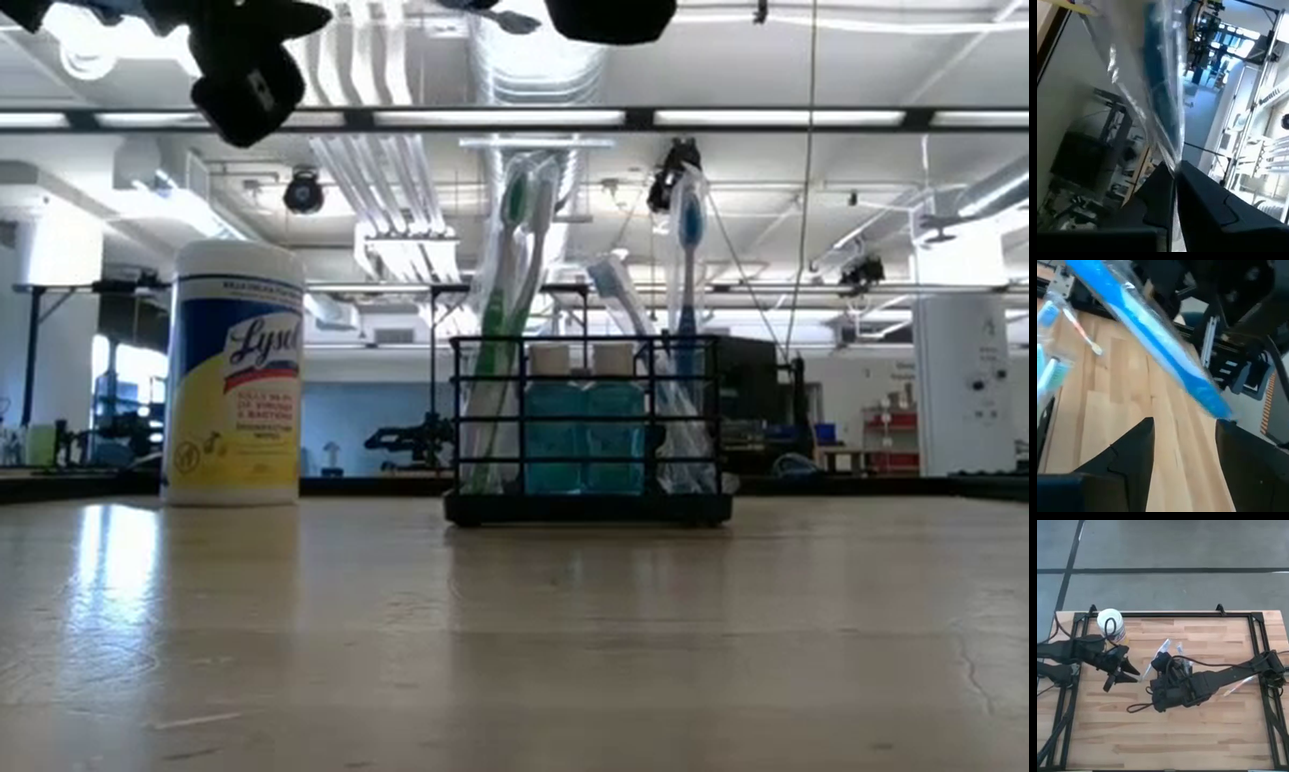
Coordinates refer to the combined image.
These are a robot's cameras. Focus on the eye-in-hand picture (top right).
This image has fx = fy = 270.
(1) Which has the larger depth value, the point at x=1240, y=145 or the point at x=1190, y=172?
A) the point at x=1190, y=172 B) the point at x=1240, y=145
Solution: B)
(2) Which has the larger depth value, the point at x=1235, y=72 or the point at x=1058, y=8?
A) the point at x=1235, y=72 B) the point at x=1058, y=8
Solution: A)
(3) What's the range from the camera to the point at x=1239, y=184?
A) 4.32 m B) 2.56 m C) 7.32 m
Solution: A)
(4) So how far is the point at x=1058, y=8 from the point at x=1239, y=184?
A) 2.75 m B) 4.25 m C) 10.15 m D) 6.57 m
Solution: B)
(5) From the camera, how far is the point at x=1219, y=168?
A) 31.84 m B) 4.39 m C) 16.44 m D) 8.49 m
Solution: B)
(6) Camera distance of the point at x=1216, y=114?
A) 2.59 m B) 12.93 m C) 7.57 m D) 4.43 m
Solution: D)
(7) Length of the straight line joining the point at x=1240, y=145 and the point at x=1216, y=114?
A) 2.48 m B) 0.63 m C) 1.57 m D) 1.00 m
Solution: B)
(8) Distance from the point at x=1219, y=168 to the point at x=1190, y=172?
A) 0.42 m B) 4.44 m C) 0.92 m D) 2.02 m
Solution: B)
